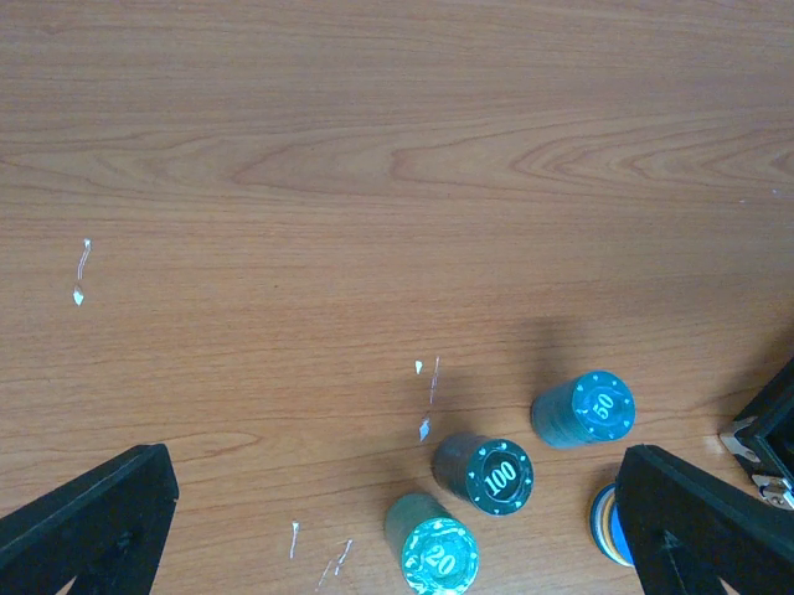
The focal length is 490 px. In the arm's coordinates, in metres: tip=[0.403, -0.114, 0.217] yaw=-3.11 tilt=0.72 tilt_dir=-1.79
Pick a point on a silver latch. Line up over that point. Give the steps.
Silver latch: pixel (773, 489)
Spot straight below the gripper: (323, 444)
Gap right in the picture ≈ 0.289 m
Gap up in the picture ≈ -0.030 m
Picture right, in the arm's axes = (cos(yaw), sin(yaw)) = (cos(-3.11), sin(-3.11)) = (-1.000, -0.032)
Picture up, in the arm's axes = (-sin(yaw), cos(yaw)) = (0.032, -1.000)
Move = gap right × picture right + gap up × picture up = 0.289 × (-1.000, -0.032) + (-0.030) × (0.032, -1.000) = (-0.290, 0.021) m
Goal = tip + move = (0.403, -0.114) + (-0.290, 0.021) = (0.113, -0.093) m
Distance to move = √((-0.290)² + 0.021²) = 0.291 m
Lined up already (within 0.02 m)? 0.291 ≥ 0.02, so no
